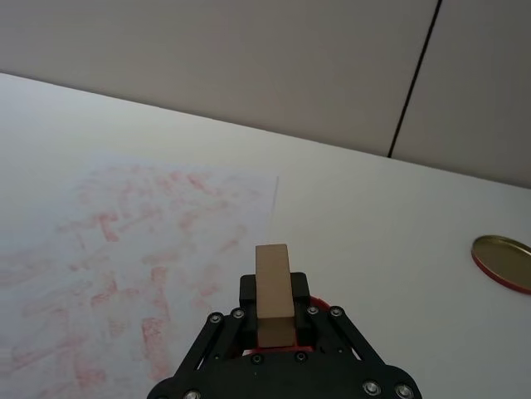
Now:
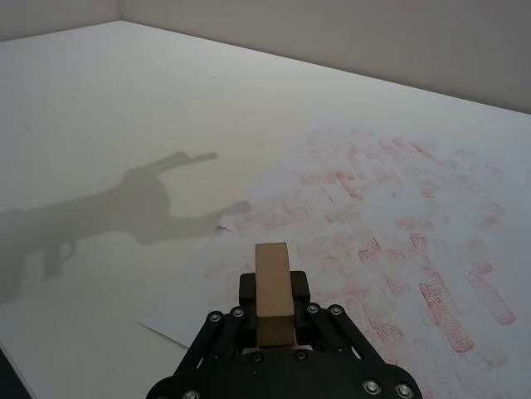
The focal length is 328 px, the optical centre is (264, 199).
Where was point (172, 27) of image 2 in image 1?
out of view
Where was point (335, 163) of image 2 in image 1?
[103, 205]
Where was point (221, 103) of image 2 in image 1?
out of view
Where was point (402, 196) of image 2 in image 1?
[159, 231]
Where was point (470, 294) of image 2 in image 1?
[188, 319]
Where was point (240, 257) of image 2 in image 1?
out of view
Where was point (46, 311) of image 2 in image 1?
out of view
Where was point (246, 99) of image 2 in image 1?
[29, 144]
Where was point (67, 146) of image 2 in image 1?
out of view
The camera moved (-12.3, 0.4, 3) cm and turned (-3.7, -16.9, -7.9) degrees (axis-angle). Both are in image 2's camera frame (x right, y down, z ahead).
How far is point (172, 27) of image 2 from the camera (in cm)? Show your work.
In image 1: out of view, so can't triangulate
Depth ~ 67.7 cm
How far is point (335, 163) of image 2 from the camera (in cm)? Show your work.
In image 1: (103, 205)
Lens distortion: small
Corrected for the turn = (103, 205) rotated by (3.7, 16.9, 7.9) degrees = (212, 170)
Shift in x = 212 - 335 = -123 px
Pixels from centre = 212 - 264 = -52 px
Depth = (focal length * move right - pixels from centre * move ahead) / shift = (328 * (-12.3) - (-52) * 3) / (-123) = (-4034.4 - (-156)) / (-123) = -3878.4 / (-123) = 31.5 cm
